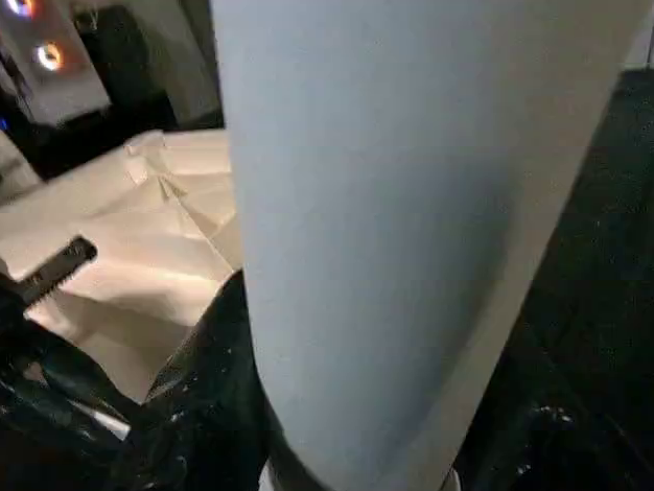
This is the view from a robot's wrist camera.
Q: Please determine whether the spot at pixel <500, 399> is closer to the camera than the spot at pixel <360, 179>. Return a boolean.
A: false
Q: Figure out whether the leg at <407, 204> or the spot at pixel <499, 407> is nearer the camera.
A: leg at <407, 204>
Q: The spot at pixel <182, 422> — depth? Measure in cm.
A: 5.8
